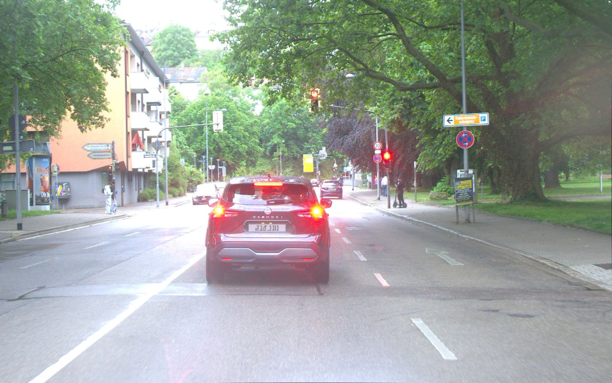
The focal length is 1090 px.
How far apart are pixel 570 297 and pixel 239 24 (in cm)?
3245

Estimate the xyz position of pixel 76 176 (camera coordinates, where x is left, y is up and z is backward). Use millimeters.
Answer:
(14833, 735, -71260)

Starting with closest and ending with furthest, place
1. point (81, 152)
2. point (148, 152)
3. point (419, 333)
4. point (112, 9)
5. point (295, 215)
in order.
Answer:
point (419, 333), point (295, 215), point (112, 9), point (81, 152), point (148, 152)

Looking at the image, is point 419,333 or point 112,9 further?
point 112,9

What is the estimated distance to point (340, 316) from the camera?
40.7ft

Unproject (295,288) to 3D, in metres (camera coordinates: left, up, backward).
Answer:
(0.12, -1.42, -15.47)

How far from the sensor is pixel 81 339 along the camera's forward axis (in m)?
10.6

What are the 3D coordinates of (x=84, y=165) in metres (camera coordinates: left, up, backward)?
(14.28, 1.41, -71.05)

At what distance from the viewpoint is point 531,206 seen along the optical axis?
44417mm

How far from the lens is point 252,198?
1518 centimetres

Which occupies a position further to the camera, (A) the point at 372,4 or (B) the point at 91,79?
(A) the point at 372,4

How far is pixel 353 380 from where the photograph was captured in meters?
8.45

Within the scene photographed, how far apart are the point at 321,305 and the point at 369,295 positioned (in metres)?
1.57

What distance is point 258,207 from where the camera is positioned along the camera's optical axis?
49.7 feet

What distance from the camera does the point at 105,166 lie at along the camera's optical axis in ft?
233

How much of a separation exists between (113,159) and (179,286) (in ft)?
185

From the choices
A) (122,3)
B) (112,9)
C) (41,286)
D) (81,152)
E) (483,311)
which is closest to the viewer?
(483,311)

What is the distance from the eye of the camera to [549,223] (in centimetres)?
3326

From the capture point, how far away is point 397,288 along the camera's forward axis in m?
15.7

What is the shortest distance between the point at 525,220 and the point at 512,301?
876 inches

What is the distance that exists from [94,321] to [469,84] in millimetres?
40436

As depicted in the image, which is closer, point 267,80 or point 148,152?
point 267,80

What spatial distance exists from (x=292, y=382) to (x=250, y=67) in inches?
1548
